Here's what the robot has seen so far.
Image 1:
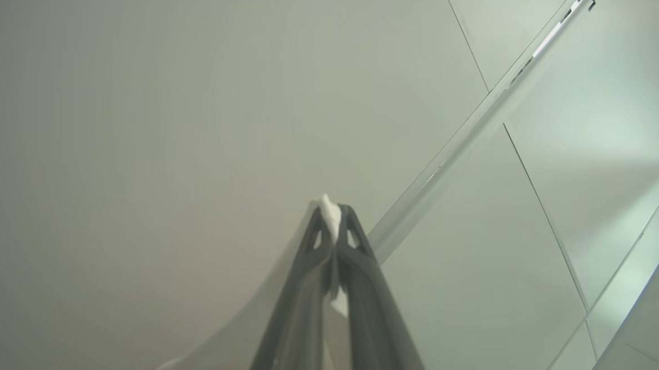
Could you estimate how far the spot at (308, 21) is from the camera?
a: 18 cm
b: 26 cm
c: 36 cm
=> c
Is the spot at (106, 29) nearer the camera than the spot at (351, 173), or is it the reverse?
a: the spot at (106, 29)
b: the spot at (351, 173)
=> a
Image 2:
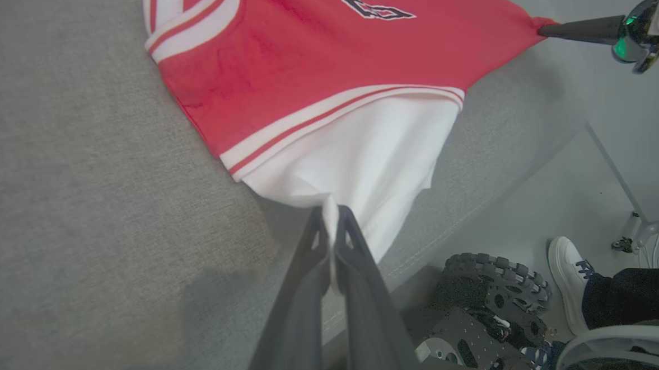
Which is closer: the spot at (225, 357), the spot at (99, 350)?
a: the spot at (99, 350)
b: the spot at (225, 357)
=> a
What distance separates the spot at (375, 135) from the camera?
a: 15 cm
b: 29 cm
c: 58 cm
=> a
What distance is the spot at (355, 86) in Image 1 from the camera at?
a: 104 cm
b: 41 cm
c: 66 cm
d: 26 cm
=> b
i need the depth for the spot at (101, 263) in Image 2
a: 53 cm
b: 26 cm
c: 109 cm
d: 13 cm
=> d
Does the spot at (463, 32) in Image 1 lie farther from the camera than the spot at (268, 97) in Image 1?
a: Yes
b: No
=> a
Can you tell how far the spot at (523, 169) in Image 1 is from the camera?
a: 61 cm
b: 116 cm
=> a
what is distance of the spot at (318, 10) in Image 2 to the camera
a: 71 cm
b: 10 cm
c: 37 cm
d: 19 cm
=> d
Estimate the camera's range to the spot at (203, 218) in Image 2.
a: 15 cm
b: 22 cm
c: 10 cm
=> a
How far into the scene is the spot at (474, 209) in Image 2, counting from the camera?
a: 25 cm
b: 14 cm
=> a
